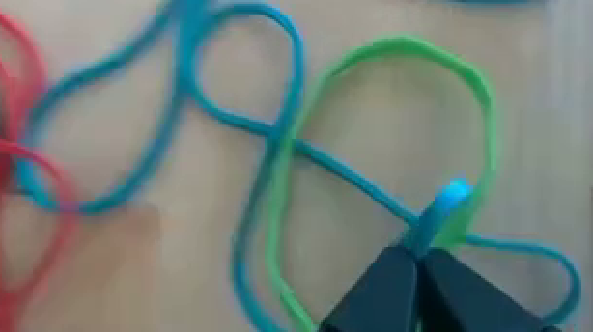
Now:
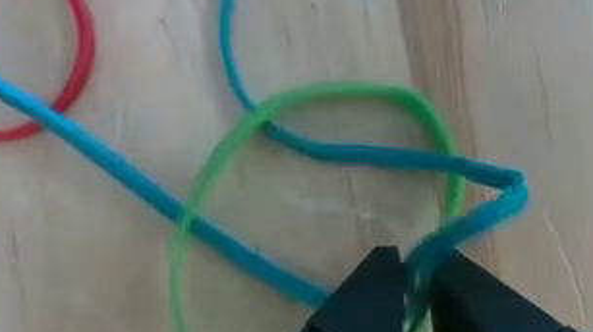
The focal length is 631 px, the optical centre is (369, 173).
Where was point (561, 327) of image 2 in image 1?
on the gripper
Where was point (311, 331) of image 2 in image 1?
on the gripper
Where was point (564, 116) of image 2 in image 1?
out of view
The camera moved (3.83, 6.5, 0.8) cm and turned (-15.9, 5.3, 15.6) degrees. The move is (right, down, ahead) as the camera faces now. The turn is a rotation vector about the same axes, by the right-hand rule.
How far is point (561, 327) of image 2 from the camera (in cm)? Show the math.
Same point in image 1: it moves with the camera, so can't triangulate
Depth by eye ≈ 7.6 cm
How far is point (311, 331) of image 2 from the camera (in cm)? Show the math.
Same point in image 1: it moves with the camera, so can't triangulate
Depth by eye ≈ 7.4 cm
